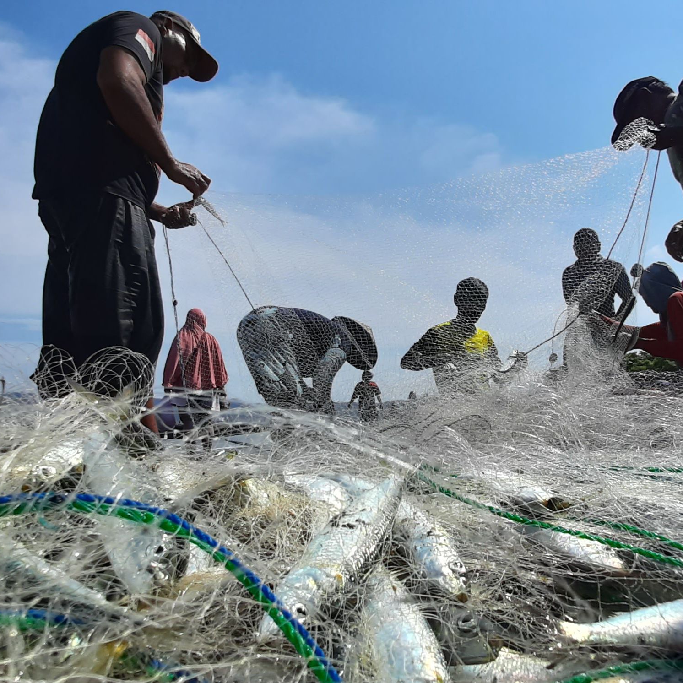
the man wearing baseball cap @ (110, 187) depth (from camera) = 2.07 meters
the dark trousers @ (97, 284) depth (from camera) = 2.00 meters
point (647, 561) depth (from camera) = 1.40 meters
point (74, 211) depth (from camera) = 2.05 meters
